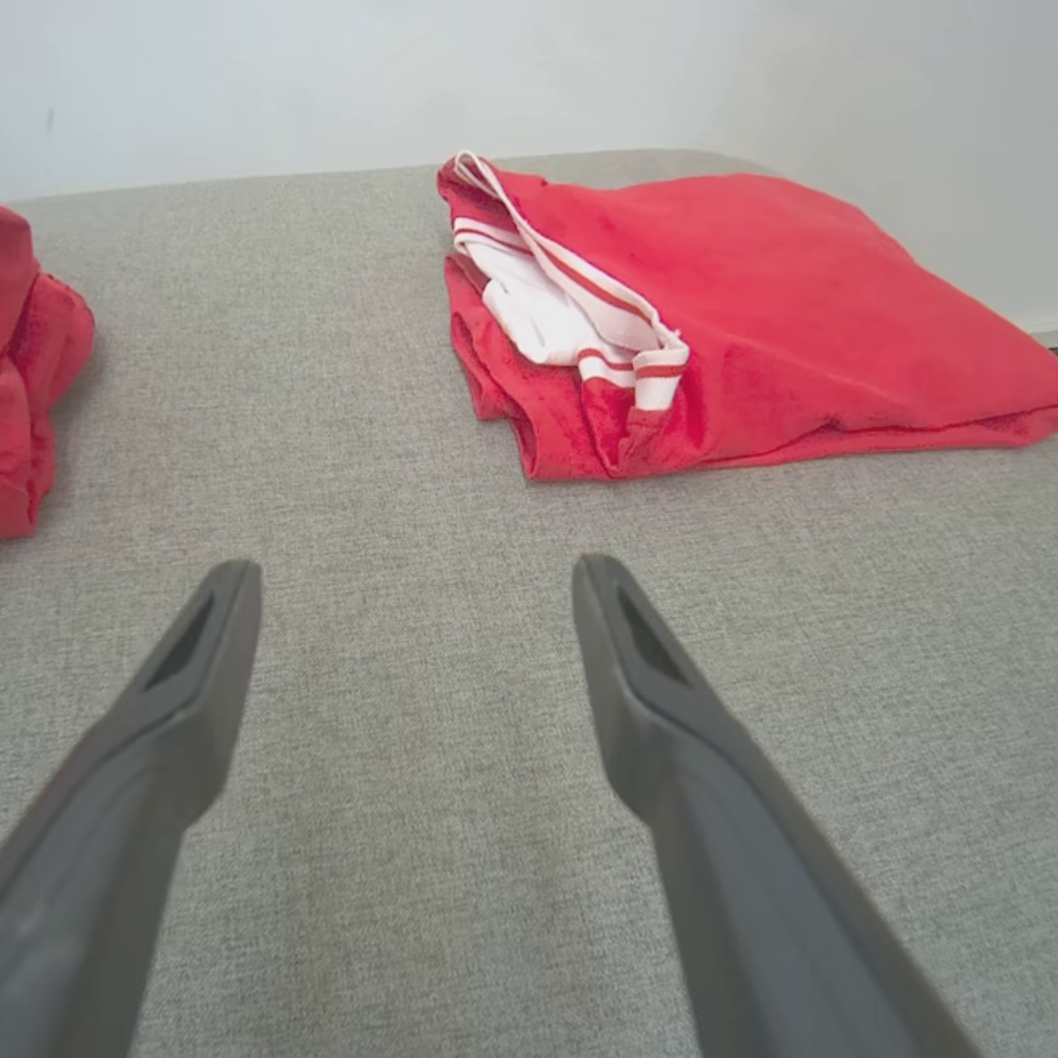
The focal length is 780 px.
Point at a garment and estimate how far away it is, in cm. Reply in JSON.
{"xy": [743, 330], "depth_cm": 26.5}
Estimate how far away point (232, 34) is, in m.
0.526
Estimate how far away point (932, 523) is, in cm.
24.8
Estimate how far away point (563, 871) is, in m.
0.179
